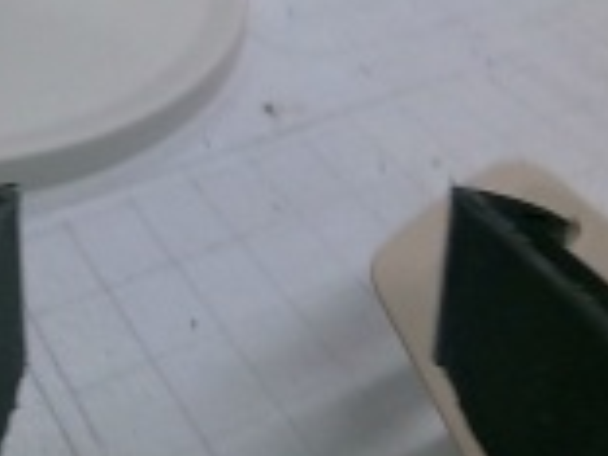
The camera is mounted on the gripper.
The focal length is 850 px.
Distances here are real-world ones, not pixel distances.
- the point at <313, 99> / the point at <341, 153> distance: 2.6 centimeters
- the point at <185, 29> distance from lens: 27.5 centimeters
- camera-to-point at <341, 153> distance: 26.0 centimeters
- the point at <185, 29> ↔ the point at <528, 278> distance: 20.6 centimeters
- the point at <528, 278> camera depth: 9.1 centimeters
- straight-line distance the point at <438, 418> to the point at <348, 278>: 4.3 centimeters
